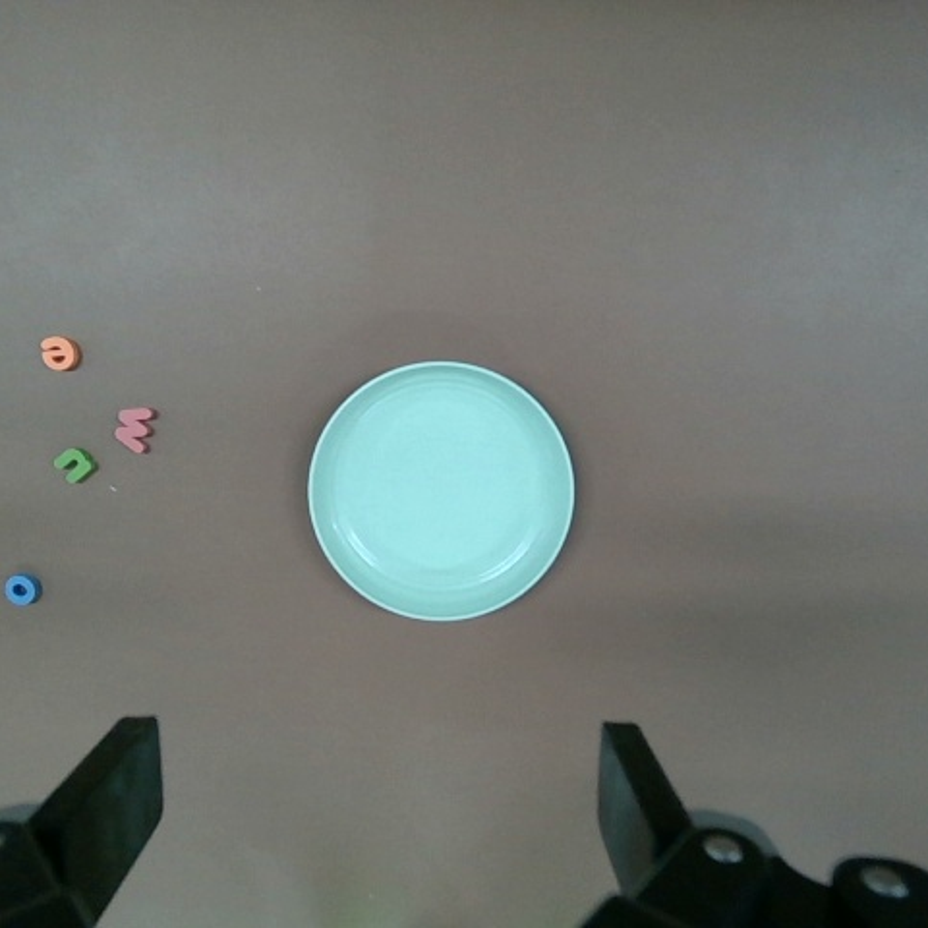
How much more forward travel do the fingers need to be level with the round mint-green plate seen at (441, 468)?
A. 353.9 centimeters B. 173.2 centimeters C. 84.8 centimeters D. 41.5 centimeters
D. 41.5 centimeters
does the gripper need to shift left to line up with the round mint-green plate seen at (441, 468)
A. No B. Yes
A. No
